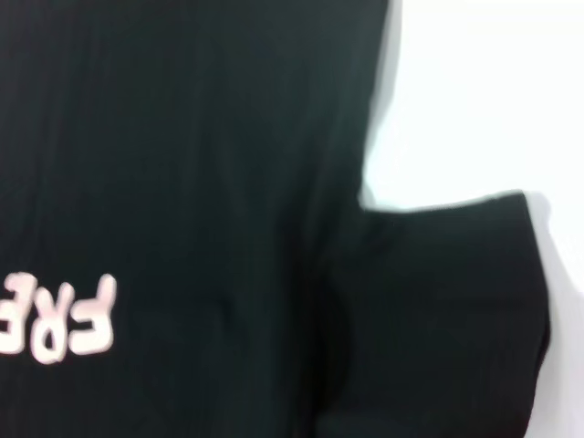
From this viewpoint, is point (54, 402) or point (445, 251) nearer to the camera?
point (445, 251)

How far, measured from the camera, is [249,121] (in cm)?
33.9

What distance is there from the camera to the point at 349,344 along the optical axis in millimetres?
269

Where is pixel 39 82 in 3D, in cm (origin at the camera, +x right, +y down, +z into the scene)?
(-20.9, -11.2, 45.3)

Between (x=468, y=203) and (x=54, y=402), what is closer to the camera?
(x=468, y=203)

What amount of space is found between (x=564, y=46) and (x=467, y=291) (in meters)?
0.125

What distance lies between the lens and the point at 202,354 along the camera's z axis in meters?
0.305

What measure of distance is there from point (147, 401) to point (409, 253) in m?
0.169

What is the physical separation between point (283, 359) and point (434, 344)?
0.251ft

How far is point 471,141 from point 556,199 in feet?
0.158

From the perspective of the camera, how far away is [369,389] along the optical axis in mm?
259

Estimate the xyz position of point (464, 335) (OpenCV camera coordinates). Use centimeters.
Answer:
(7.4, 5.1, 24.6)

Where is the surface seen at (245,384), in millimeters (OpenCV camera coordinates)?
(-27, 85, 287)

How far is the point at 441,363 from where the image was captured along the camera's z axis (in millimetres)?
247

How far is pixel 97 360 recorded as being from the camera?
1.109 ft

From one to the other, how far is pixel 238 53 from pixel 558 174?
0.210 m

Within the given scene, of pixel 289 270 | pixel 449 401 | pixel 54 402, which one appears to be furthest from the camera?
pixel 54 402

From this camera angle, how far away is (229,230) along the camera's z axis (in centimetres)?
32.1

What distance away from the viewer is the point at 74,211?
0.389 meters

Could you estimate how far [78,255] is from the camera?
37.3cm

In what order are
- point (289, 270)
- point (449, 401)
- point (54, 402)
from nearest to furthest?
point (449, 401) < point (289, 270) < point (54, 402)

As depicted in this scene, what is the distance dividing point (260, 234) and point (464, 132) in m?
0.121

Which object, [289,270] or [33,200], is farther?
[33,200]
